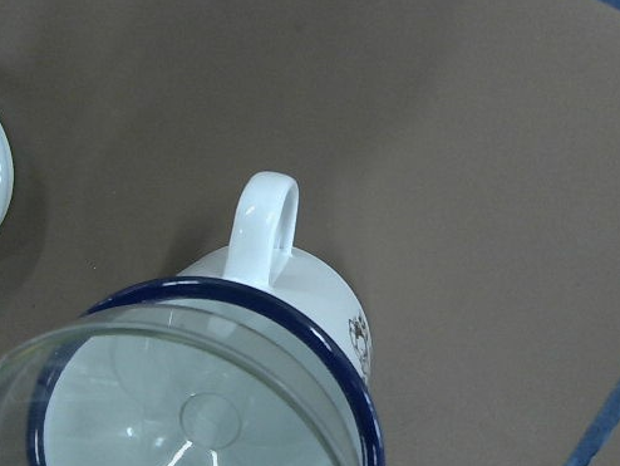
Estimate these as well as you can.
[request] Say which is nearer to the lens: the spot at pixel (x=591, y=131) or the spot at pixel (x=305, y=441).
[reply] spot at pixel (x=305, y=441)
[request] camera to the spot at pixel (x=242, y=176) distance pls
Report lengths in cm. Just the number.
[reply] 25.7
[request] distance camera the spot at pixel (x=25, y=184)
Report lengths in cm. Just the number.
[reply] 27.2
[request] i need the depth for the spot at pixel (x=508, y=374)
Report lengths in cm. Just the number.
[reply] 25.8
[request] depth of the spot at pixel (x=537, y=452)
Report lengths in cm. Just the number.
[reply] 26.2
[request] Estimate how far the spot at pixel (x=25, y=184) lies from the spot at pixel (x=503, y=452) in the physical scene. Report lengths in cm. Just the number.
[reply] 25.1
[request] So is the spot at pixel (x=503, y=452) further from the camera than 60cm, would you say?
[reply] no
